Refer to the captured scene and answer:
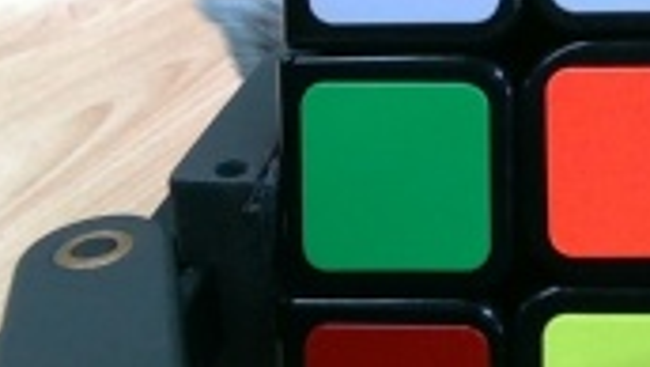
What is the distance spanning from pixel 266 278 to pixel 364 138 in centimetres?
1.5

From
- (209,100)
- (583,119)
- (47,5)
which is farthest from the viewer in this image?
(47,5)

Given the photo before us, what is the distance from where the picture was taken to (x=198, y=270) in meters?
0.075

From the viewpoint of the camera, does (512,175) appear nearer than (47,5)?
Yes

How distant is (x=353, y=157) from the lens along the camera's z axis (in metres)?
0.069

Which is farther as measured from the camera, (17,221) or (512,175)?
(17,221)

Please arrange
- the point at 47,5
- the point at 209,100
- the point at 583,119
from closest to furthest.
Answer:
the point at 583,119
the point at 209,100
the point at 47,5

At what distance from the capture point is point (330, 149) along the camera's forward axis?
6.9 centimetres

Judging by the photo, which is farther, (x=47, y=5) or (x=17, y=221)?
(x=47, y=5)

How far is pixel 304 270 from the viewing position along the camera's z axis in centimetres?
7.1

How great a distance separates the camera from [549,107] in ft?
0.208

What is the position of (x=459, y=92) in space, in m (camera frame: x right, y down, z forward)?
(0.011, -0.007, 0.065)

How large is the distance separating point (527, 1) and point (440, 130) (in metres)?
0.013

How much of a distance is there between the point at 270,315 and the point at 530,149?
0.027m

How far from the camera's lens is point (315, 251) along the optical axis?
2.79 inches

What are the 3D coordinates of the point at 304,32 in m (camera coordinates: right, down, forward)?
(-0.002, -0.013, 0.069)

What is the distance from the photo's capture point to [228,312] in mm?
77

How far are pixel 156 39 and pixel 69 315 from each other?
304 mm

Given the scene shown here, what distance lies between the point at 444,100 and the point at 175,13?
12.84 inches

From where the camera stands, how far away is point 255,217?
7.3cm

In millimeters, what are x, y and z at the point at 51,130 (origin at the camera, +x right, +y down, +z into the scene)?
(-93, -20, 313)

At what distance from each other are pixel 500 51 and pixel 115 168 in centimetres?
24.8

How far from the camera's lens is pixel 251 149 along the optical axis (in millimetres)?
78
